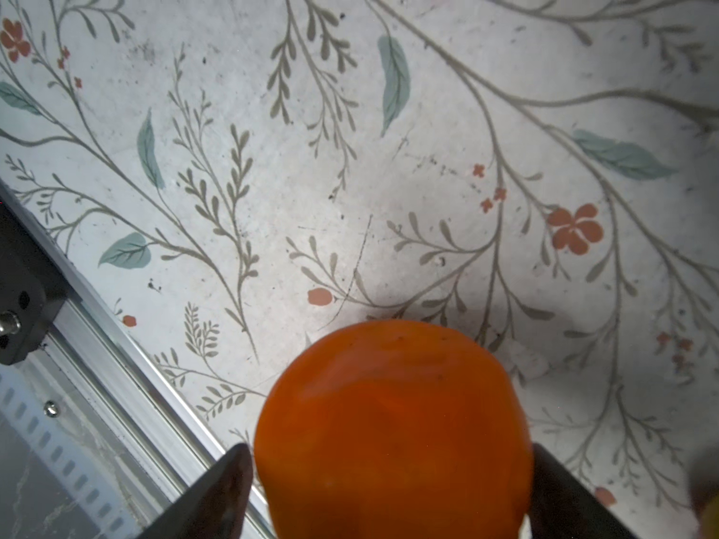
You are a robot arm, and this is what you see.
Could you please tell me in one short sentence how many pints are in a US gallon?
There are eight pints in a US gallon.

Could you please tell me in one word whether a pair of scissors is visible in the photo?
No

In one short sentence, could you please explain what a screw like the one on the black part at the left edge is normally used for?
It is normally used to fasten parts together.

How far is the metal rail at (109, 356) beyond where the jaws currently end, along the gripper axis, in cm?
Roughly 7.2 cm.

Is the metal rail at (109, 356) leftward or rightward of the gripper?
Left.

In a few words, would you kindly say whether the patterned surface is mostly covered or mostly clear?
Mostly clear

